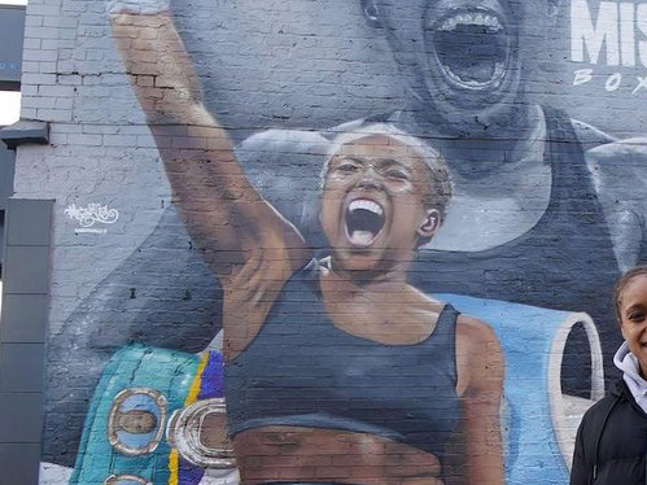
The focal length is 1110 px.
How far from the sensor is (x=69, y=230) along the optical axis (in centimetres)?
795

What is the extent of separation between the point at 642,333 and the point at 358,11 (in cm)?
557

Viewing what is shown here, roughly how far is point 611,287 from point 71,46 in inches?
174

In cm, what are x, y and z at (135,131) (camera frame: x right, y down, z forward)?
(-140, -82, 811)

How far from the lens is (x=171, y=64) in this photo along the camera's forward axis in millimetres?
8246

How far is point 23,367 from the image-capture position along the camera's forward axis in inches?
305

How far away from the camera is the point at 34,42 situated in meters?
8.12

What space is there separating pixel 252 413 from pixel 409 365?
1197 millimetres

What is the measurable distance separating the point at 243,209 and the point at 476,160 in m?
1.83

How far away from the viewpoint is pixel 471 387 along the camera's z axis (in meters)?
8.22

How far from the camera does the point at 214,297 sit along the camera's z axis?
7.99 m

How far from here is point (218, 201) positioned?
8122 mm

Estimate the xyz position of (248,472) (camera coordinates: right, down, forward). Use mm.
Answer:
(-536, 1619, 7813)

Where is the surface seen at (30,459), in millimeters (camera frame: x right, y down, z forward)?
(-2053, 1522, 7628)

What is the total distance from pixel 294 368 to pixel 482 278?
158cm

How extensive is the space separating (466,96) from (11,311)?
380 cm

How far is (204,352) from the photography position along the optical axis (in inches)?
312

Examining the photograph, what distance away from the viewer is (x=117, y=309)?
789 centimetres
